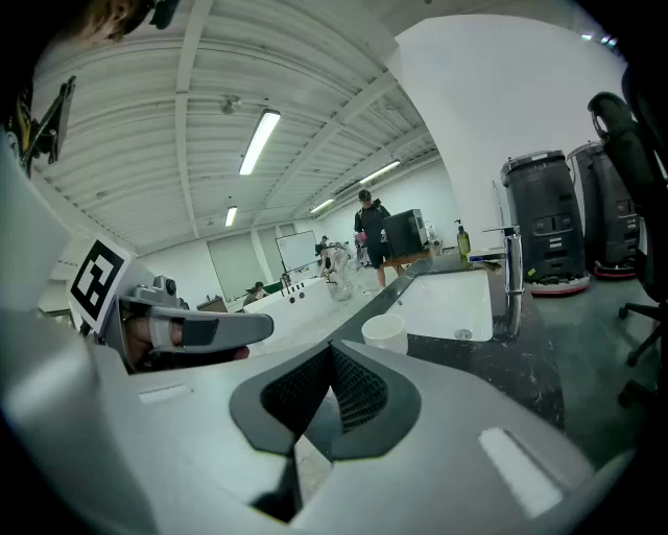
### distance the point at (254, 177) and the point at (339, 209)
Give it in feet. Use a full sentence.
The vector from the point at (254, 177) to the point at (339, 209) has a length of 9.7ft.

### At what distance from the camera does the point at (335, 166) appear, in feet? Tell me briefly.
The point at (335, 166) appears at a camera distance of 11.5ft.

### How far back from the lens is the point at (321, 137), in feet? Use a full sentence.
The distance from the camera to the point at (321, 137) comes out to 6.9ft.

### Check whether the distance from the camera to the point at (205, 271) is below 30ft. (Y/N)
Y

### If you measured straight from the point at (245, 260) to the point at (335, 166) with a ruler, what would you get, in feet? Use a full sentence.
The actual distance between the point at (245, 260) and the point at (335, 166) is close to 13.4ft.

### whether the point at (339, 209) is farther from the viewer than the point at (254, 177)
(Y/N)
Y

### What's the camera depth reading for the point at (245, 260), in feet? Tell me briefly.
The camera is separated from the point at (245, 260) by 16.4ft.

